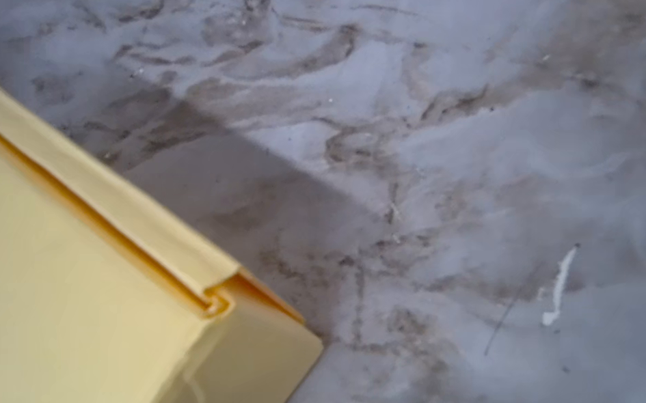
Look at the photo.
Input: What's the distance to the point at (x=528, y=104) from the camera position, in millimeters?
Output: 119 millimeters
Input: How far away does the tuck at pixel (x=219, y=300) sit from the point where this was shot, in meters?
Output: 0.083 meters
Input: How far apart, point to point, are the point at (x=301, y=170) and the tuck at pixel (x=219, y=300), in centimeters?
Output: 5.8 centimeters
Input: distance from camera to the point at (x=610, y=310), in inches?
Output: 3.8 inches
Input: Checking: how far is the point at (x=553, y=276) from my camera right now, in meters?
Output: 0.102 meters
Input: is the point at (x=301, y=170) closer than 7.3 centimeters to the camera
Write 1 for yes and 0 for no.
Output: 0
